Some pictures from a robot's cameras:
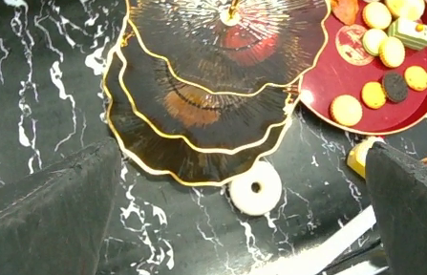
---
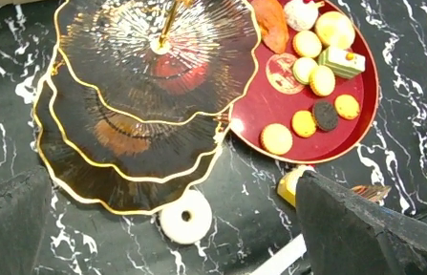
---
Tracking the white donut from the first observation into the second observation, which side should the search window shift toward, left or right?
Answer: Left
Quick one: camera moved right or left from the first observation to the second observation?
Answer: Right
